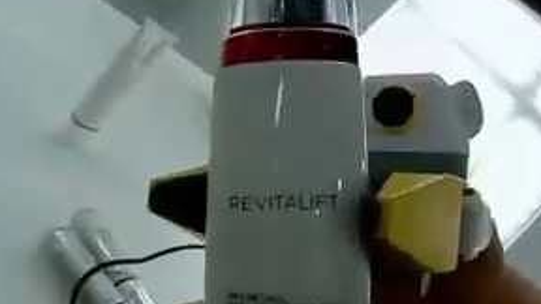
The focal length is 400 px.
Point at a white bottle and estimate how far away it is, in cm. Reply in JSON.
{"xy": [286, 265], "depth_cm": 8.1}
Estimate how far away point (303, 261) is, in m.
0.08
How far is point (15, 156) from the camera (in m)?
0.34
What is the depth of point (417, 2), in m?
2.82
